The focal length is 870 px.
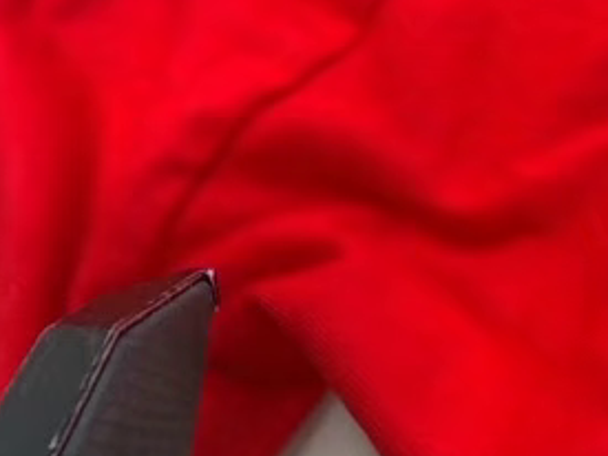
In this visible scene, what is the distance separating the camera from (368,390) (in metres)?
0.093

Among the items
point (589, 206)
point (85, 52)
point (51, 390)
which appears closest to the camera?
point (51, 390)

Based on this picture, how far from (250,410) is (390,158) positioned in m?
0.035

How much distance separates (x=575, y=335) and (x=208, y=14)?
73mm

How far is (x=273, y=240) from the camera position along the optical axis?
0.110 metres

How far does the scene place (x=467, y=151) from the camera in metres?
0.107

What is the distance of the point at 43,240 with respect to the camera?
0.117m

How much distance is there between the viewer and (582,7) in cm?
10.9

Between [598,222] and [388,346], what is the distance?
2.8 centimetres

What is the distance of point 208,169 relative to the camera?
0.117 m

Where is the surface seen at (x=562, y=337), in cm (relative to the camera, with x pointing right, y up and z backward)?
(2.8, -1.2, -9.3)

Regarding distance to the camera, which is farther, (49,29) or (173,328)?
(49,29)

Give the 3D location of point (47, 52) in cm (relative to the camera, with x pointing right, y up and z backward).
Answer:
(-3.8, 2.6, -13.5)

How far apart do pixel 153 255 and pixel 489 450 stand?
0.168 ft

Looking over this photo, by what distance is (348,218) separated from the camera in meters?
0.109

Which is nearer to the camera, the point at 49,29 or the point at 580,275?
the point at 580,275

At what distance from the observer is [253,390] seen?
0.349 feet

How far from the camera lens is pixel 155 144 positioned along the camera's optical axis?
0.118 m

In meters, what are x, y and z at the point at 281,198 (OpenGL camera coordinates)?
(-0.003, 0.004, -0.114)

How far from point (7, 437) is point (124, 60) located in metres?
0.076

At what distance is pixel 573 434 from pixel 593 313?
0.049ft

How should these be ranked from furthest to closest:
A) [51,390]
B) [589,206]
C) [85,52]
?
[85,52] → [589,206] → [51,390]

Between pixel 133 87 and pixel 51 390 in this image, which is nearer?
pixel 51 390
